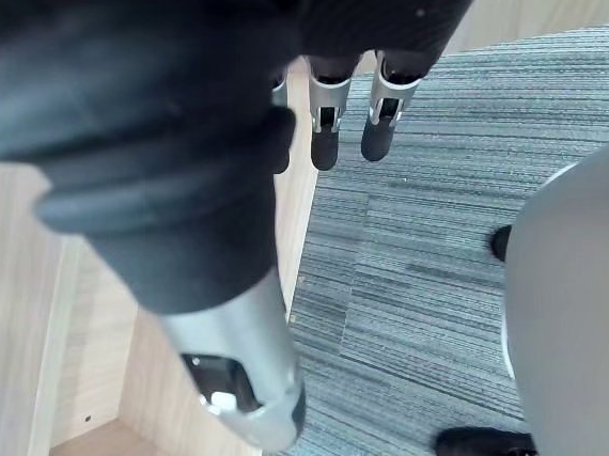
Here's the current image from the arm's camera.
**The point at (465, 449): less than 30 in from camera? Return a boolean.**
True

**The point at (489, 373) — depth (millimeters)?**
Roughly 523 mm.

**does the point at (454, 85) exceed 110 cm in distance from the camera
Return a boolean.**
False

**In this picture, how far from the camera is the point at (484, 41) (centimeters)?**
That's 52 cm.

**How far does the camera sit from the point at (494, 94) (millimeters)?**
About 560 mm from the camera.

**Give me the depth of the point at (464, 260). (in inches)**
Depth: 22 in.

